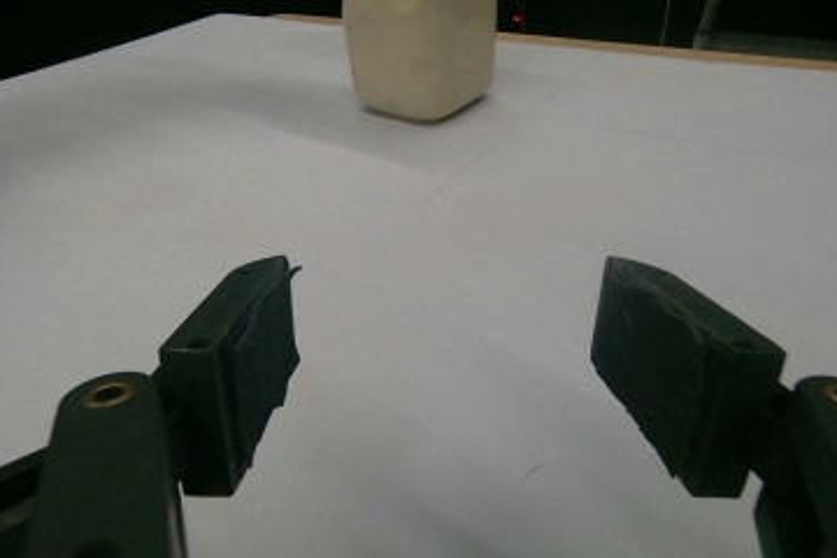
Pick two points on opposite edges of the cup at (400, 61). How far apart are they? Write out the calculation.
Physical span ≈ 9.5 cm
Opposite edges: (349, 61), (494, 61)
Apparent span = 494 − 349 = 145 px
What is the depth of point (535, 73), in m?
0.392
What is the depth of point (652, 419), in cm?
8.4
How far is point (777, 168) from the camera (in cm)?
25.5
